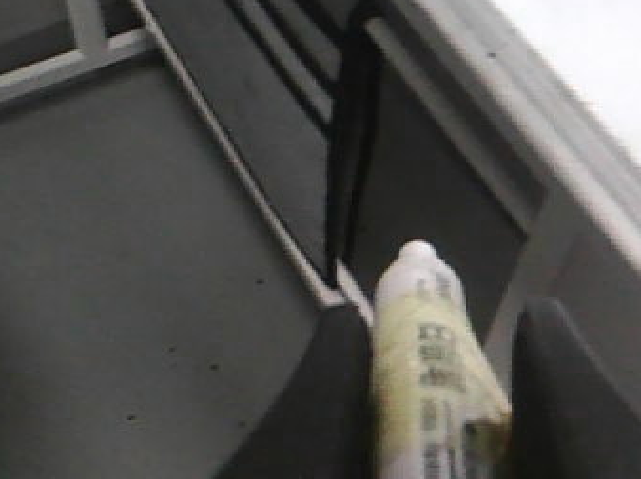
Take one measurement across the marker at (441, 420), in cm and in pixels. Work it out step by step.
Actual size ~ 1.3 cm
Edge pixels: (373, 420), (508, 420)
Size in the image = 508 - 373 = 135 px
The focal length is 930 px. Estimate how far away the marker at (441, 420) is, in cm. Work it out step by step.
Depth = focal length * actual size / size in the image = 930 * 1.3 / 135 = 9.0 cm
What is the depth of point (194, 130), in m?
1.291
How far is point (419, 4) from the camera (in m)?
0.307
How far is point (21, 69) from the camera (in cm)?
122.2
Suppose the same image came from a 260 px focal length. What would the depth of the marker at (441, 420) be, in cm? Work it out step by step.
Depth = focal length * actual size / size in the image = 260 * 1.3 / 135 = 2.5 cm
